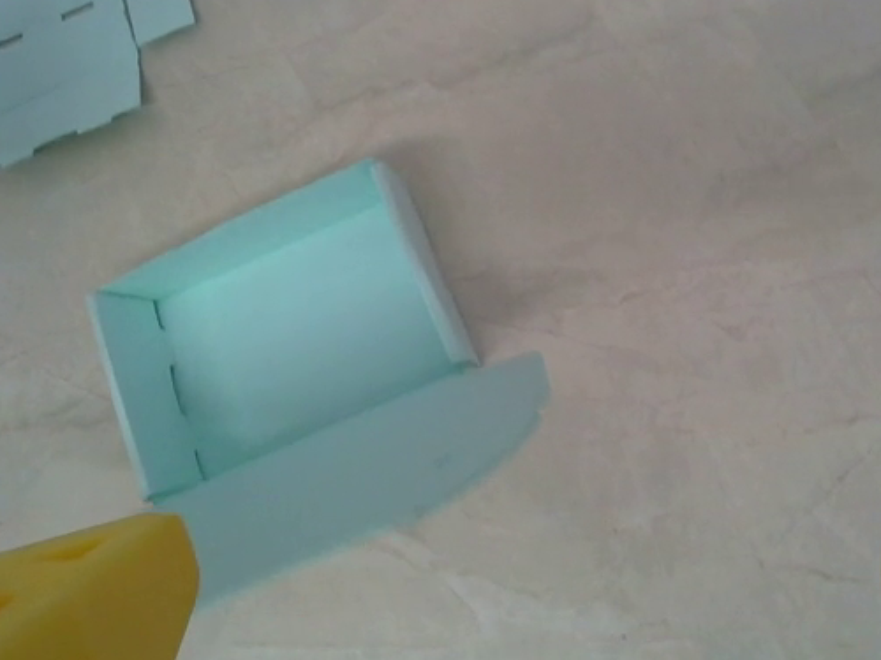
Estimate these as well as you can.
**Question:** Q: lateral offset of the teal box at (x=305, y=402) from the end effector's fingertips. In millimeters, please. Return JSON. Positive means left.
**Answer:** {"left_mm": 110}

